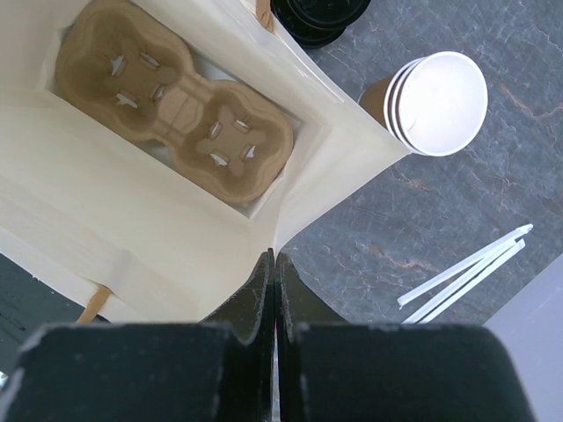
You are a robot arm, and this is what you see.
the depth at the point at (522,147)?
19 inches
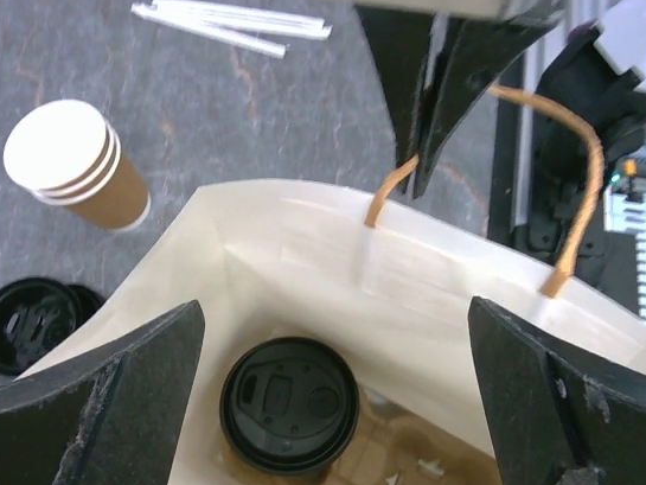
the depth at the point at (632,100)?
13 inches
